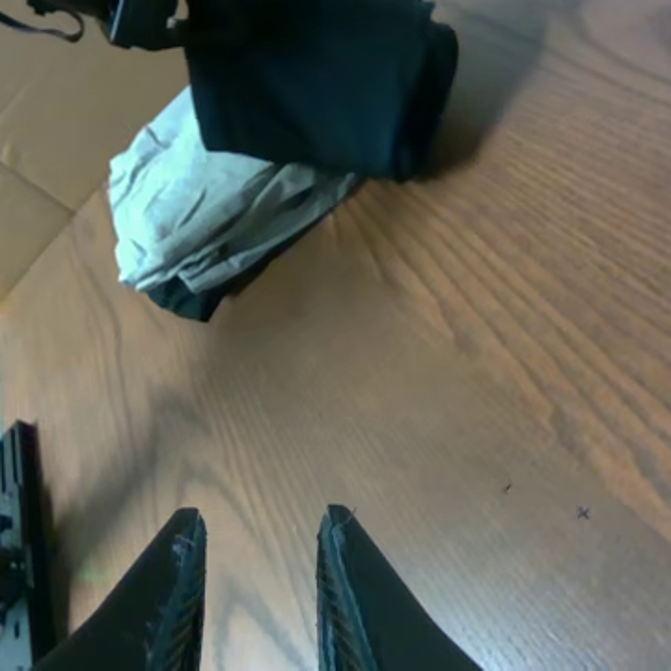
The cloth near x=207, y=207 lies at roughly 516 millimeters from the camera.
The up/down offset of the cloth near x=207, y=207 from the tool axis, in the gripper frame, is 47 millimeters down.
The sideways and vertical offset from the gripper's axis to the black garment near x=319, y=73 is 37 millimeters right and 61 millimeters up.
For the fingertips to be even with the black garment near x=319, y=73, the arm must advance 385 millimeters.
